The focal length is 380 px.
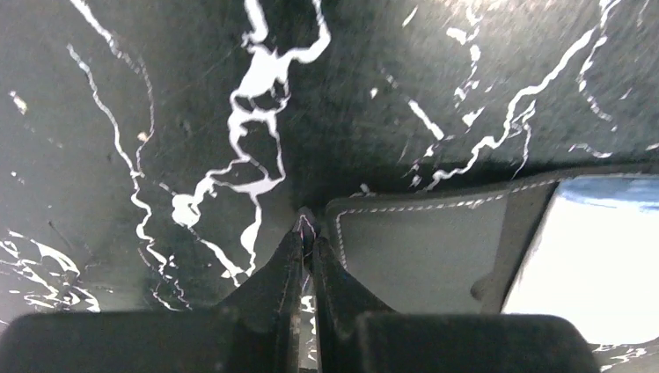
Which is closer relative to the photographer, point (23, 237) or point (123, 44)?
point (123, 44)

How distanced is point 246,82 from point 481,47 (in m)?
0.06

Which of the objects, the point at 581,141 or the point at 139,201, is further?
the point at 139,201

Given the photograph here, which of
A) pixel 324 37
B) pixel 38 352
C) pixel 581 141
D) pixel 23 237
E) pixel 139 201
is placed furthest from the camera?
pixel 23 237

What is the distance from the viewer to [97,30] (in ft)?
0.31

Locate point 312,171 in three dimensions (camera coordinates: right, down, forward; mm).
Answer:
(-6, -5, 130)

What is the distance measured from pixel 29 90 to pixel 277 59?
0.08 m

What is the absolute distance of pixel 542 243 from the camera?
0.14m

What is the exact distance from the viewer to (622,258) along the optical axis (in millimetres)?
137

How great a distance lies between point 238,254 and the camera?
0.17m

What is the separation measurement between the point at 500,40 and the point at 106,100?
0.11 metres

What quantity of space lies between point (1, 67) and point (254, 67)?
73mm

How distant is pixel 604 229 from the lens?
0.13m

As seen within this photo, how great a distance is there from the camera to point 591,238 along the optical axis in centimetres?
13.4

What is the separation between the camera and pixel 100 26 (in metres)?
0.10

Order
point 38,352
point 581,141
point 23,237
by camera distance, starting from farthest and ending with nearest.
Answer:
point 23,237, point 581,141, point 38,352

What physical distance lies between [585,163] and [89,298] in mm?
251

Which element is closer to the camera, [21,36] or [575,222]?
[21,36]

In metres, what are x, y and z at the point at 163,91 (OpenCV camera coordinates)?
(-0.048, -0.027, 0.109)

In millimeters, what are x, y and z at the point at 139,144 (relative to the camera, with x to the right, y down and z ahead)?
(-63, -14, 124)

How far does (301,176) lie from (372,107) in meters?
0.04

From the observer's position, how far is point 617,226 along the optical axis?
0.418 ft

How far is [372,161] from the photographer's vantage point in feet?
0.41
